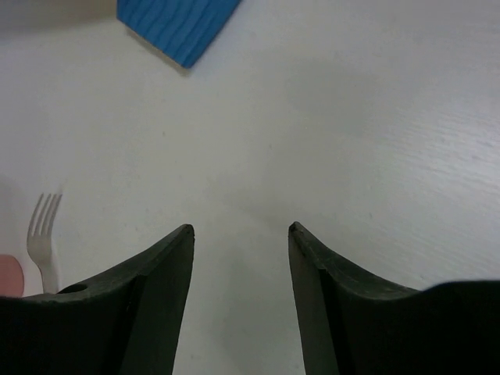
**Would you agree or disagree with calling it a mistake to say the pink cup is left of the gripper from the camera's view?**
disagree

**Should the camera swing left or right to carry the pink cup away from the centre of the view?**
right

